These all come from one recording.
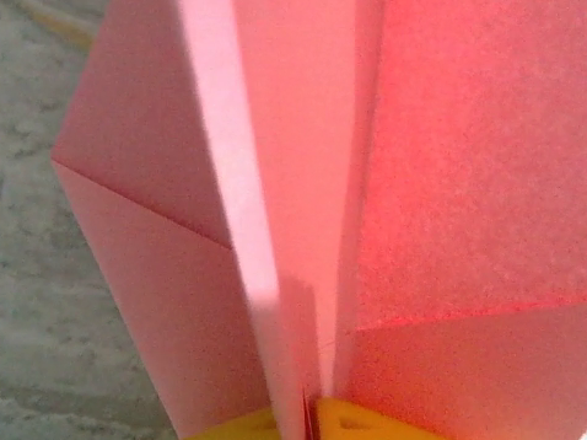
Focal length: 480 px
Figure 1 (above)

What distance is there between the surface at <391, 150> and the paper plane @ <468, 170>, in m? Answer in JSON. {"result_m": 0.015}
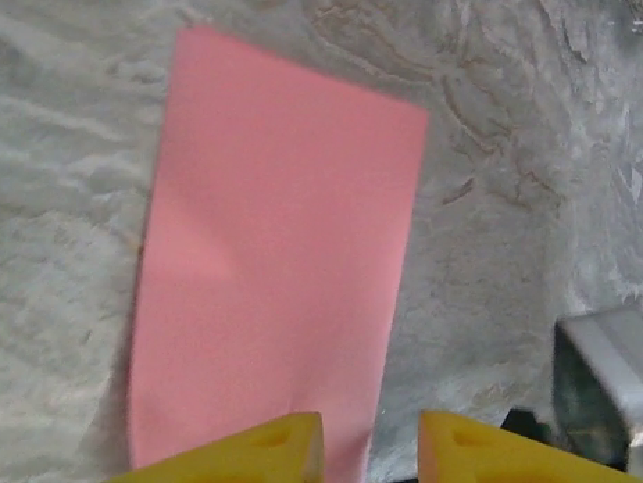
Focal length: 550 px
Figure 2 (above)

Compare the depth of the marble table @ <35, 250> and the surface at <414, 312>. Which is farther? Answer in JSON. {"result": "surface at <414, 312>"}
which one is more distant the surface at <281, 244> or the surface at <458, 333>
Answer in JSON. {"result": "surface at <458, 333>"}
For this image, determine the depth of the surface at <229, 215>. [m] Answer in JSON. {"result_m": 0.155}
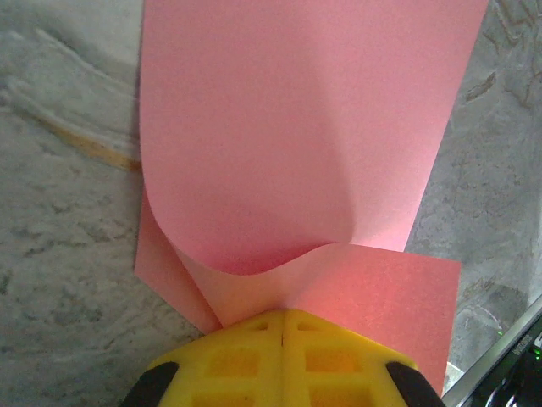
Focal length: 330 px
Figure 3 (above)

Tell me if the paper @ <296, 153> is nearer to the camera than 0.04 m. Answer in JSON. {"result": false}
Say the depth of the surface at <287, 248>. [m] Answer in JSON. {"result_m": 0.086}
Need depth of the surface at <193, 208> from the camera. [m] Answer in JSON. {"result_m": 0.067}
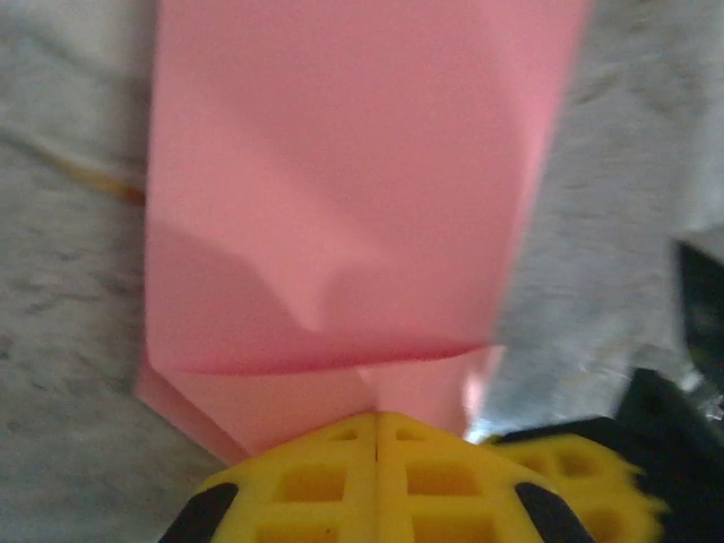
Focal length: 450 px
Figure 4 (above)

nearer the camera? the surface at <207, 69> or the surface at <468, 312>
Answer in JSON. {"result": "surface at <207, 69>"}
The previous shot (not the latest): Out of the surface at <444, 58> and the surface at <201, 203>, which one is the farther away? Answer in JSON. {"result": "surface at <444, 58>"}
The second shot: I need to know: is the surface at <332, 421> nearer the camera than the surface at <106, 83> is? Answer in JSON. {"result": false}
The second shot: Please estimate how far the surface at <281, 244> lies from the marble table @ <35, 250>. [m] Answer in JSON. {"result_m": 0.068}
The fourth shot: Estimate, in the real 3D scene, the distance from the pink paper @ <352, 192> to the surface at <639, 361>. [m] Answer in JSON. {"result_m": 0.237}
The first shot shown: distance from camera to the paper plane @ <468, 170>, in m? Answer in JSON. {"result_m": 0.085}
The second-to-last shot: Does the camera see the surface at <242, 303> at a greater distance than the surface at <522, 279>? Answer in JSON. {"result": false}
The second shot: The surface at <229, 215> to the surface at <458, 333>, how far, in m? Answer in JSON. {"result_m": 0.146}
